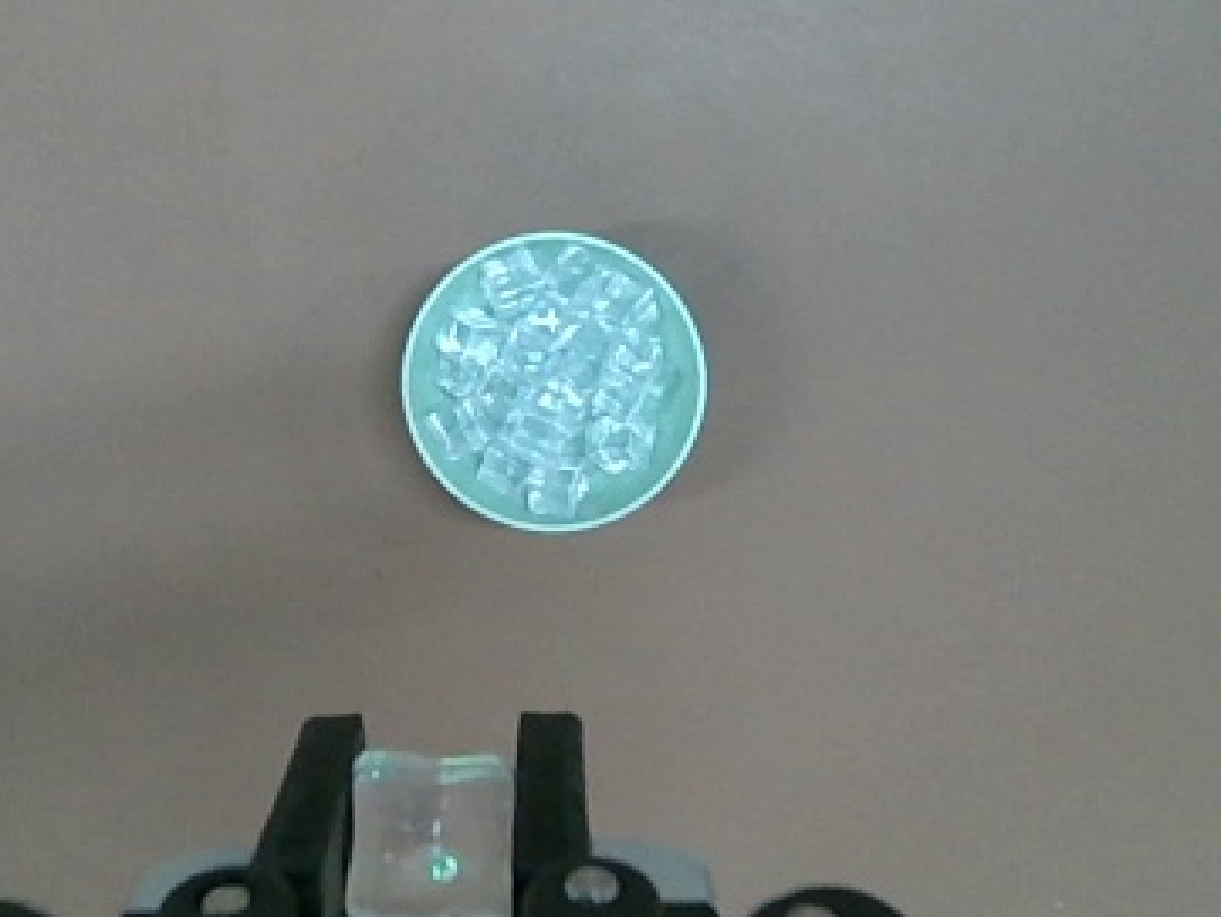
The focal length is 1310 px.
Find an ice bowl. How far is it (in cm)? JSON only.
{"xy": [553, 380], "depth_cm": 58.9}
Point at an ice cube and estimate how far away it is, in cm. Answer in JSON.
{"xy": [434, 844], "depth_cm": 14.1}
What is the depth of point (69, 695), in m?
0.658
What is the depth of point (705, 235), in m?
0.617
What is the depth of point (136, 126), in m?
0.621
